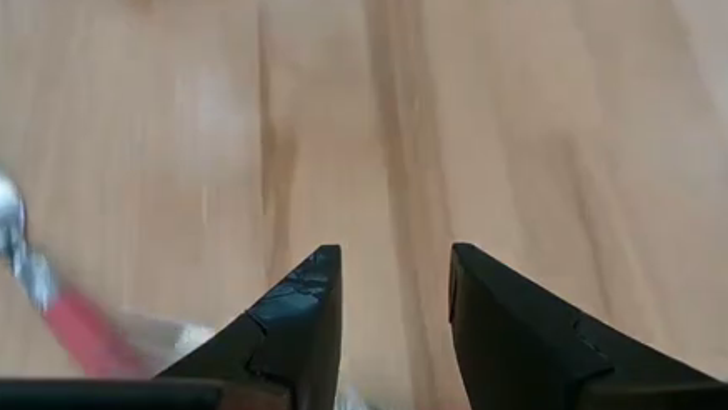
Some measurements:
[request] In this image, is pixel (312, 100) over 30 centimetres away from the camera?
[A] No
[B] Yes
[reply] A
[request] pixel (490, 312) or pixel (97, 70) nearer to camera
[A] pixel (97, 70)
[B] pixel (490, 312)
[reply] B
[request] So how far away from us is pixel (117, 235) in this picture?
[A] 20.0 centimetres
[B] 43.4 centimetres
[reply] A
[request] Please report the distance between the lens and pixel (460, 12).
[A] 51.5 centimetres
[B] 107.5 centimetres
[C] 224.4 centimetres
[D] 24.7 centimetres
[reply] D
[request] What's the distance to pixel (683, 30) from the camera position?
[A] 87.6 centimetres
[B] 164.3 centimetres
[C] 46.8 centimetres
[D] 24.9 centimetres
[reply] D
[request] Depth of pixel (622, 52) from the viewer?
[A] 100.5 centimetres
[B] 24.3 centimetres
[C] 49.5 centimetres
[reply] B
